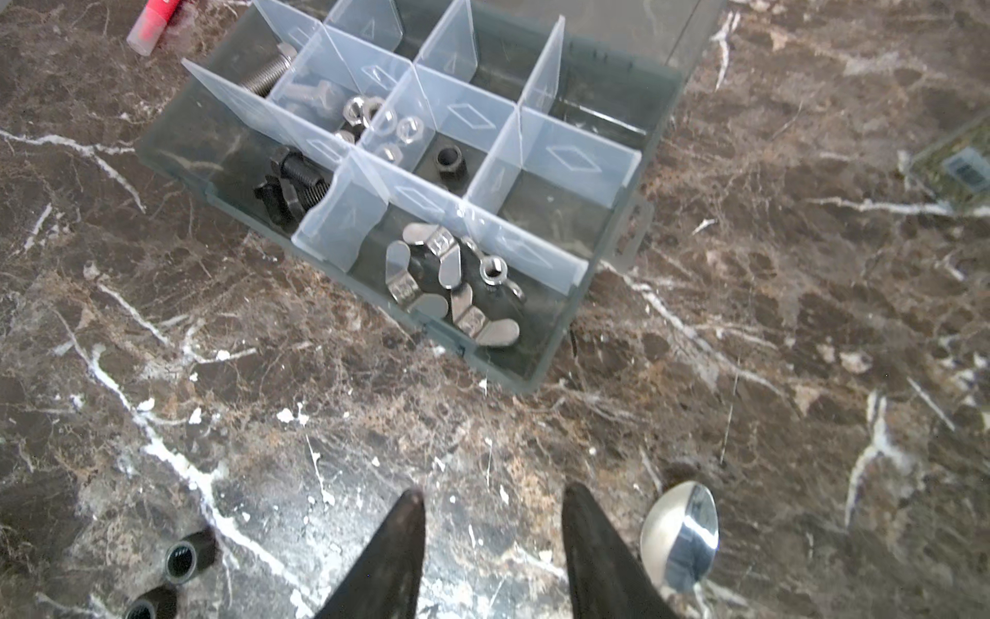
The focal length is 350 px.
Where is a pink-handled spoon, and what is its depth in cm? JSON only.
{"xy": [681, 530], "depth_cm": 17.4}
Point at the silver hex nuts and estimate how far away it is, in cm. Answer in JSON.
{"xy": [357, 110], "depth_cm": 26.9}
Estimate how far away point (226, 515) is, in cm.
21.3
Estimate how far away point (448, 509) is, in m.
0.202
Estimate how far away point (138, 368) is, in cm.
24.3
